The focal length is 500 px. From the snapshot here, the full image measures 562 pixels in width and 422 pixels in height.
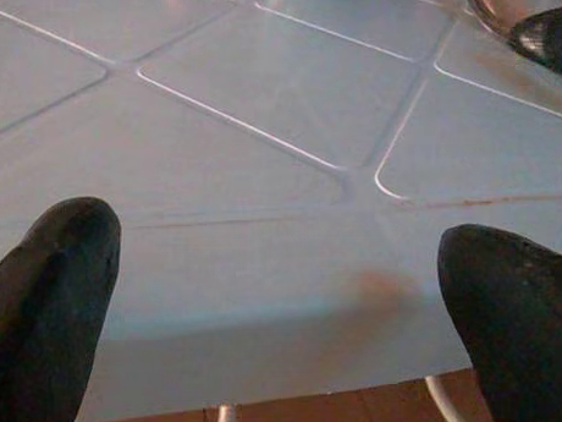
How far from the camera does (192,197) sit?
0.454ft

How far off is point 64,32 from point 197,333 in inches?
6.81

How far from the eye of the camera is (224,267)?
119 mm

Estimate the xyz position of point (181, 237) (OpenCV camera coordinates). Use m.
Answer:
(-0.026, 0.007, 0.125)

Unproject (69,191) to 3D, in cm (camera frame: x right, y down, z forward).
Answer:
(-5.9, -0.5, 13.3)

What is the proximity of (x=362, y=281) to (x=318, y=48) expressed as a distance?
0.480 ft

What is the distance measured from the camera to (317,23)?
26.0 cm

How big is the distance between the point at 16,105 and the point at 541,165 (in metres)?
0.18

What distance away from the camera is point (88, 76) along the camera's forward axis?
0.19 metres

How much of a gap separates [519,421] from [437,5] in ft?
0.95

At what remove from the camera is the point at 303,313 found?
0.379 ft

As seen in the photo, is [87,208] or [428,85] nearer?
[87,208]

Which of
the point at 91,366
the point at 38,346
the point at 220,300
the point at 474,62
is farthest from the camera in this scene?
the point at 474,62

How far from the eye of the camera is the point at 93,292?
0.271 feet

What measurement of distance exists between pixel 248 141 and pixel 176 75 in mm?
54

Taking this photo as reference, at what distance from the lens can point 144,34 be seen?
0.22m

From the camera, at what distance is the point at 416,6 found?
0.30m

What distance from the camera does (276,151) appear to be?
6.40 inches

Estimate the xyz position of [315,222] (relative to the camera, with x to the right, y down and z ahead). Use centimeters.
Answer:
(1.0, 0.3, 13.8)

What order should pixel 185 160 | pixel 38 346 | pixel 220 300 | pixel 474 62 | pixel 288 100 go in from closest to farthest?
pixel 38 346, pixel 220 300, pixel 185 160, pixel 288 100, pixel 474 62

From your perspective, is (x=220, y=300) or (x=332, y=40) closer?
(x=220, y=300)

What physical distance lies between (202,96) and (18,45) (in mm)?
88

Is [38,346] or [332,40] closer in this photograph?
[38,346]
